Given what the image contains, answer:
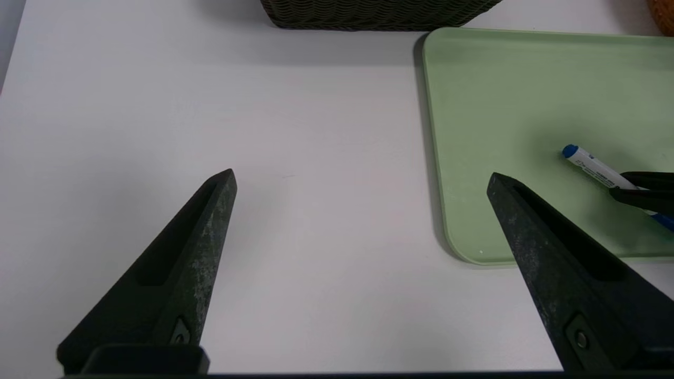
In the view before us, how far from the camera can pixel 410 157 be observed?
1.147 feet

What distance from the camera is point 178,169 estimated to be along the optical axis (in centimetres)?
32.5

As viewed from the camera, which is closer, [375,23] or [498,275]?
[498,275]

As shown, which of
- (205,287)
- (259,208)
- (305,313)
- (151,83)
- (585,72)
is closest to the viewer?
(205,287)

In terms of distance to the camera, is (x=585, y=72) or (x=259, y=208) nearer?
(x=259, y=208)

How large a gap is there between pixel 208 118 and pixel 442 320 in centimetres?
29.7

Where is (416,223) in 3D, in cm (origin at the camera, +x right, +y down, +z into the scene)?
(7.8, 3.1, 32.9)

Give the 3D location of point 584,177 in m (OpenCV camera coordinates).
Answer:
(0.265, -0.015, 0.359)

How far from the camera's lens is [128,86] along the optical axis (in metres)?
0.35

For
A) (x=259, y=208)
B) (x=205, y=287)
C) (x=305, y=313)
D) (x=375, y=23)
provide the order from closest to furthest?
(x=205, y=287) < (x=305, y=313) < (x=259, y=208) < (x=375, y=23)

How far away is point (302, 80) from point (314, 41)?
5.4cm

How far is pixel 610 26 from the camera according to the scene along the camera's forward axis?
1.413 feet

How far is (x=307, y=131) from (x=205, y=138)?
10.1cm

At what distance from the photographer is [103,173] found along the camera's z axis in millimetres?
317

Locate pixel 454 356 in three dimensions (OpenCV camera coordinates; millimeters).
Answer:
(104, 145, 296)

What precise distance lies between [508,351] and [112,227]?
37.3 cm

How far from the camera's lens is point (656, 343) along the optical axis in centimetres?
6.2

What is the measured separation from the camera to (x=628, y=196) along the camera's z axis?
32.1 centimetres

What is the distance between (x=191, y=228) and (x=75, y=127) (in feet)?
1.07

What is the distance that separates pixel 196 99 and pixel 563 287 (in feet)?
1.16

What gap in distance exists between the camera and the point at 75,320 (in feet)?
0.91

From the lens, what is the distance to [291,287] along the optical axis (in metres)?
0.30

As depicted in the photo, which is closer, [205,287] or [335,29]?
[205,287]
